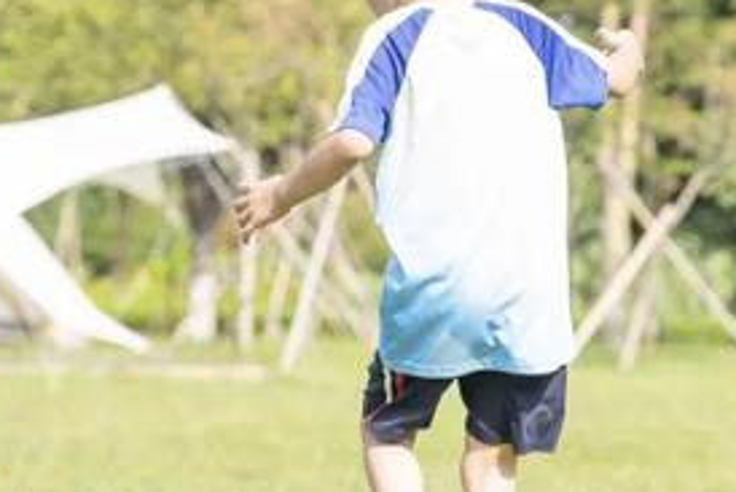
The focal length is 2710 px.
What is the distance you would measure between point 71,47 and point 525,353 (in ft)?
115

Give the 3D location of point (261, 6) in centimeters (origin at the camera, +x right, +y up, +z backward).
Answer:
(-140, 316, -3585)

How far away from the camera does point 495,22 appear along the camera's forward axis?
6.45 meters

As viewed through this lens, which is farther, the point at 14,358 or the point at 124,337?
the point at 14,358

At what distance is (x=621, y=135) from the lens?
131ft

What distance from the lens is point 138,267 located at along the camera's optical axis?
52037 mm

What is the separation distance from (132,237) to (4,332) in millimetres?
14078

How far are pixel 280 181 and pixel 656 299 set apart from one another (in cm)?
3970

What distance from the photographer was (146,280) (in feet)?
161

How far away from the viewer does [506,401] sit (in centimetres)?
634

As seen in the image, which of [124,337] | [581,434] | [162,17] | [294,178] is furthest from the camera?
[162,17]

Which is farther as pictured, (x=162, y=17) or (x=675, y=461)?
(x=162, y=17)

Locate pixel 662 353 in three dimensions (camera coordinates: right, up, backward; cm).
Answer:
(434, -159, -3986)

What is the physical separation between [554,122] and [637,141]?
35.6 metres

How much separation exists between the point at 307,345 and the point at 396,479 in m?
31.1

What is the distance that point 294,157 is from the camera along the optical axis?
39.3m

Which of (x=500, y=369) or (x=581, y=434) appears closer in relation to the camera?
(x=500, y=369)

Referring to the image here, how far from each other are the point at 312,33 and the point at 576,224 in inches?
452

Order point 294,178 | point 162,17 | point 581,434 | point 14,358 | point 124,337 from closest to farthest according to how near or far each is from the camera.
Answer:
point 294,178, point 581,434, point 124,337, point 14,358, point 162,17

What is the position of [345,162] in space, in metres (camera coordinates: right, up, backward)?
(-0.05, 0.19, -6.17)

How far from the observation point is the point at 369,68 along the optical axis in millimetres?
6311

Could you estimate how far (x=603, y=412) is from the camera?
935 inches

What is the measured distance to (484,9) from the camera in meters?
6.46
